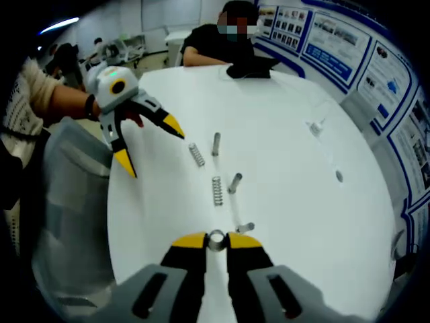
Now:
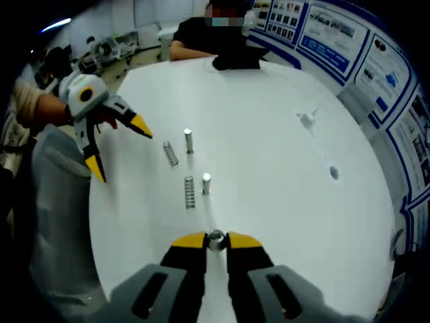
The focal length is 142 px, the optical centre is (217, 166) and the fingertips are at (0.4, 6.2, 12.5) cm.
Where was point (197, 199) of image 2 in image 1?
[224, 198]
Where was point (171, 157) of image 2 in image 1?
[198, 158]
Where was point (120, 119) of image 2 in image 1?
[150, 117]
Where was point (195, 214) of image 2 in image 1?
[222, 211]
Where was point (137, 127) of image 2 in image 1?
[170, 126]
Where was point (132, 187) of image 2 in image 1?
[157, 184]
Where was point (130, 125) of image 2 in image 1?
[162, 124]
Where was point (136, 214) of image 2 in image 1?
[162, 211]
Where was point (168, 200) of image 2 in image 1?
[197, 198]
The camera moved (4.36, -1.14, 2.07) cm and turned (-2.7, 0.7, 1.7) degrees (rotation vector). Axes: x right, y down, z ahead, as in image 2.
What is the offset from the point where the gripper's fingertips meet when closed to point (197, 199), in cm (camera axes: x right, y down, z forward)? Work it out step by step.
In image 1: (224, 198)
Lens distortion: small
Without the rotation = (224, 198) rotated by (2.7, -0.7, -1.7) degrees = (223, 191)
Parallax in x = 223 - 197 = 26 px
Pixels from centre = 223 - 217 = 6 px
Depth = (focal length * move right - pixels from centre * move ahead) / parallax = (142 * 4.36 - 6 * 2.07) / 26 = (619.12 - 12.42) / 26 = 606.7 / 26 = 23.3 cm
Right of the camera: about -3.4 cm
Down from the camera: about 5.6 cm
From the fingertips = (right, down, depth) - fingertips = (-3.4, 5.6, 23.3) - (0.4, 6.2, 12.5) = (-3.8, -0.6, 10.8) cm
Is that point where the fingertips would close? no
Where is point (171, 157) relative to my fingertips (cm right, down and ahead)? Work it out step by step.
In image 1: (198, 158)
Lens distortion: small
Without the rotation = (198, 158) rotated by (2.7, -0.7, -1.7) degrees = (196, 152)
Parallax in x = 196 - 171 = 25 px
Pixels from centre = 196 - 217 = -21 px
Depth = (focal length * move right - pixels from centre * move ahead) / parallax = (142 * 4.36 - (-21) * 2.07) / 25 = (619.12 - (-43.47)) / 25 = 662.59 / 25 = 26.5 cm
Right of the camera: about -8.9 cm
Down from the camera: about -1.8 cm
From the fingertips = (right, down, depth) - fingertips = (-8.9, -1.8, 26.5) - (0.4, 6.2, 12.5) = (-9.3, -8.0, 14.0) cm
Is that point where the fingertips would close? no
